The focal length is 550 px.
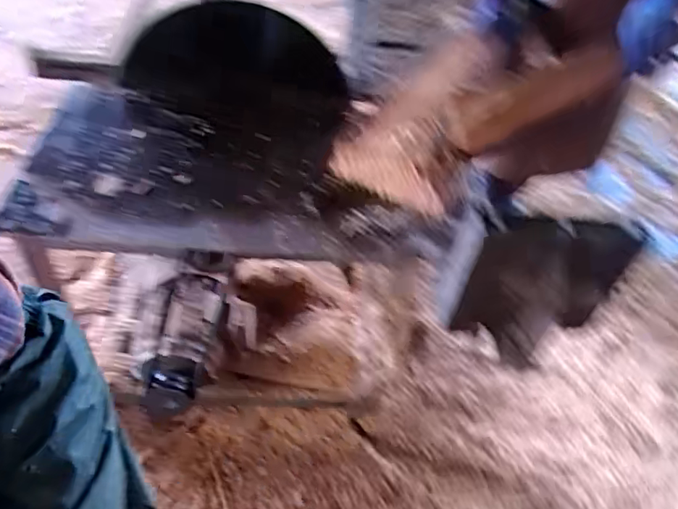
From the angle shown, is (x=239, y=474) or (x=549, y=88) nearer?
(x=549, y=88)

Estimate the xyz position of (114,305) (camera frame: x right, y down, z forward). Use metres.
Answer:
(-0.612, 0.139, 1.506)

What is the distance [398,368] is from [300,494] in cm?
43.9

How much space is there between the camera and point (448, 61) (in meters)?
1.17

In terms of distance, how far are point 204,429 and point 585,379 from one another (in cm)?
103.4

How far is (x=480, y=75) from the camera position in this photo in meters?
0.89

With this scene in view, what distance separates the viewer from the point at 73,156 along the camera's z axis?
2.906 feet

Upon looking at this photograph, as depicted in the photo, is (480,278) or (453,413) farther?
(453,413)

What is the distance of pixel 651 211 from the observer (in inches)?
85.78

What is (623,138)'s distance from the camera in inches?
85.45

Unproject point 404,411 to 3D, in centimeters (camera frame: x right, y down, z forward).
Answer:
(16.4, 39.3, 138.9)

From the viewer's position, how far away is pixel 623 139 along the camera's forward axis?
2.17 meters

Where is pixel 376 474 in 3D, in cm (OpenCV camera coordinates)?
(8.8, 52.1, 131.2)

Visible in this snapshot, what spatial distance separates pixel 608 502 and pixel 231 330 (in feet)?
3.17

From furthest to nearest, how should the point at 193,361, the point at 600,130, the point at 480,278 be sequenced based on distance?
1. the point at 600,130
2. the point at 193,361
3. the point at 480,278

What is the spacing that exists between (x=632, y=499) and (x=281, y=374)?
884mm

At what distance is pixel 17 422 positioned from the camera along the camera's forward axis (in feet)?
1.08

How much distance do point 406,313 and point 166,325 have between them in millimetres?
511

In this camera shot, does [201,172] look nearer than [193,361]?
Yes

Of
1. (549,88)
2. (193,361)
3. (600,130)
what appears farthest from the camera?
(600,130)

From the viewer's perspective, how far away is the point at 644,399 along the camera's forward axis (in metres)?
1.53

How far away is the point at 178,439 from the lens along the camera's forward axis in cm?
133.5

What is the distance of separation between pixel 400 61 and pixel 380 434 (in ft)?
2.87
